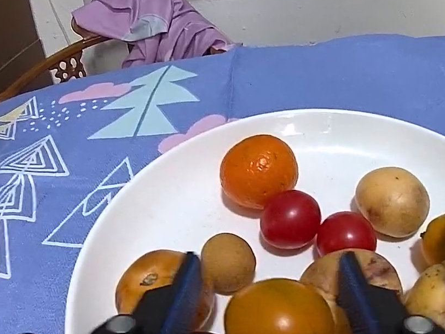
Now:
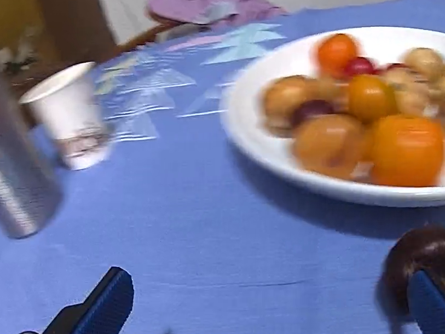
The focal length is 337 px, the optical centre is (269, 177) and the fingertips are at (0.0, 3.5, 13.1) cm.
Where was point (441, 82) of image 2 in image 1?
[428, 296]
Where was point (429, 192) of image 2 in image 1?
out of view
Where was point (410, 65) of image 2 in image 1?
[372, 215]
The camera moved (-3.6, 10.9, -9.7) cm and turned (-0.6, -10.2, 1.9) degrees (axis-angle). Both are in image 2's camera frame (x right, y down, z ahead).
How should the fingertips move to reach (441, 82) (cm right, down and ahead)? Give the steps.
In image 1: (428, 296)
Lens distortion: too large to triangulate
Estimated depth ≈ 20.5 cm
Right of the camera ≈ 11.9 cm
Down from the camera ≈ -6.5 cm
Offset = (right, down, depth) - fingertips = (11.9, -6.5, 20.5) - (0.0, 3.5, 13.1) = (11.9, -10.0, 7.4) cm
Between the fingers? no
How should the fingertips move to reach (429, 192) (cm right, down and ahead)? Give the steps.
In image 1: out of view, so can't triangulate
Estimated depth ≈ 14.1 cm
Right of the camera ≈ 7.3 cm
Down from the camera ≈ 0.7 cm
Offset = (right, down, depth) - fingertips = (7.3, 0.7, 14.1) - (0.0, 3.5, 13.1) = (7.3, -2.8, 1.0) cm
Between the fingers? no
